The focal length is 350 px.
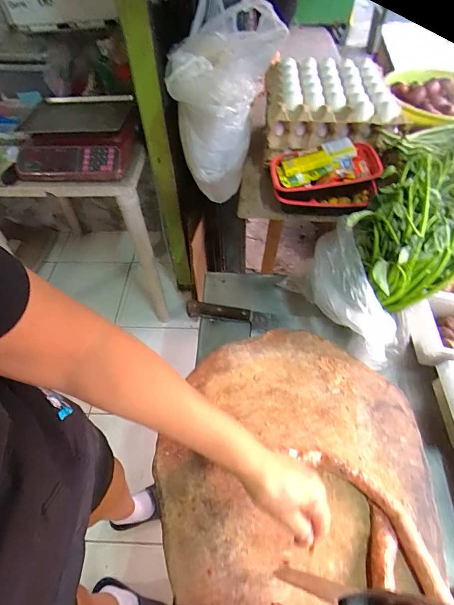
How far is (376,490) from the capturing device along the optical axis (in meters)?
0.457

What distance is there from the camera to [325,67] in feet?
2.746

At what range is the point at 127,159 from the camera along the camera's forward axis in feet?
3.261

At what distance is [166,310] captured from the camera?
4.958 feet

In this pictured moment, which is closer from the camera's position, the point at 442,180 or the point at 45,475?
the point at 45,475

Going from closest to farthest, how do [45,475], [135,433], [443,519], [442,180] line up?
[45,475], [443,519], [442,180], [135,433]

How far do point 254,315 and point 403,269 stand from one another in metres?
0.299

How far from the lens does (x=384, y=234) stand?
0.587 m

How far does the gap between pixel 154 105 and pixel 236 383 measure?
0.788 meters

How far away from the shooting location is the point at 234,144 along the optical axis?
0.787 m

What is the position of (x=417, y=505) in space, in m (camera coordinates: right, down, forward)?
(0.256, 0.273, 0.465)

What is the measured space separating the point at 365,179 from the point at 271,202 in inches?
8.74

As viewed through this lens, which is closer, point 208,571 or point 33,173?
point 208,571

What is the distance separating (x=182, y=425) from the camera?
360 mm

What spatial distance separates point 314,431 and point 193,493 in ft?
0.650

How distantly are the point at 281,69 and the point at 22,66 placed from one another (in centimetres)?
89.6

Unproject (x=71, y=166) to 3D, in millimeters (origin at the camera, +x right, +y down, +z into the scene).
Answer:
(-434, -379, 966)

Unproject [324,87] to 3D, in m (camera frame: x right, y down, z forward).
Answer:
(0.212, -0.469, 0.754)

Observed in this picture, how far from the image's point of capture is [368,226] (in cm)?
64.4

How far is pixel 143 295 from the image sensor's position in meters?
1.539

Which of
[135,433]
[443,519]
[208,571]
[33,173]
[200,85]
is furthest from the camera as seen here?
[135,433]

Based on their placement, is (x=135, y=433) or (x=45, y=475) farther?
(x=135, y=433)

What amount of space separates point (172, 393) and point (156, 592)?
942mm
